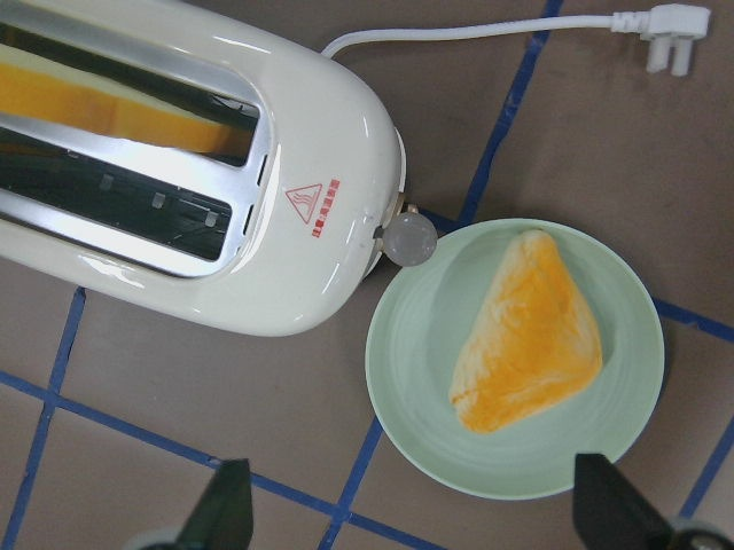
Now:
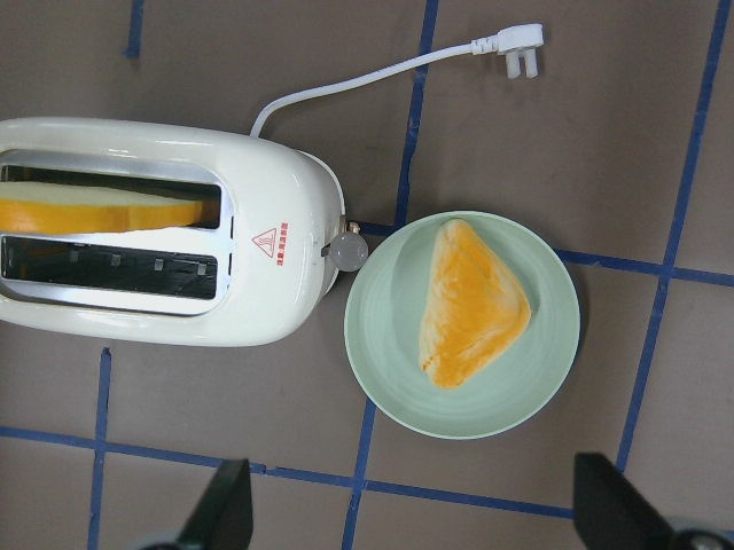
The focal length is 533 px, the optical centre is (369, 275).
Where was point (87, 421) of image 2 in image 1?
[42, 366]
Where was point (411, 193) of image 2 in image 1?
[488, 186]
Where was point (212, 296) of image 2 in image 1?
[215, 257]
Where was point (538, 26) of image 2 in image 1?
[705, 12]
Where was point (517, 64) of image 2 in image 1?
[666, 55]
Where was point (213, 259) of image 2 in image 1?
[228, 208]
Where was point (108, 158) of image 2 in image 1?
[117, 37]
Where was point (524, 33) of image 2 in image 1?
[686, 16]
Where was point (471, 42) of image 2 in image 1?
[613, 15]
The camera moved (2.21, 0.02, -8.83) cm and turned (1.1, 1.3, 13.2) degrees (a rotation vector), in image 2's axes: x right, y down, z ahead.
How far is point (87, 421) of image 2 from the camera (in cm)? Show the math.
In image 1: (42, 366)
Lens distortion: small
With the camera's turn undone = (42, 366) rotated by (-1.1, -1.3, -13.2) degrees = (55, 453)
Shift in x = 55 - 87 = -32 px
Pixels from centre = 55 - 369 = -314 px
Depth = (focal length · move right - pixels from centre · move ahead) / shift = (533 · 2.21 - (-314) · (-8.83)) / (-32) = (1177.93 - 2772.62) / (-32) = -1594.69 / (-32) = 49.8 cm
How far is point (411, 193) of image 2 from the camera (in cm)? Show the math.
In image 1: (488, 186)
Lens distortion: small
With the camera's turn undone = (488, 186) rotated by (-1.1, -1.3, -13.2) degrees = (453, 174)
Shift in x = 453 - 411 = 42 px
Pixels from centre = 453 - 369 = 84 px
Depth = (focal length · move right - pixels from centre · move ahead) / shift = (533 · 2.21 - 84 · (-8.83)) / 42 = (1177.93 - (-741.72)) / 42 = 1919.65 / 42 = 45.7 cm
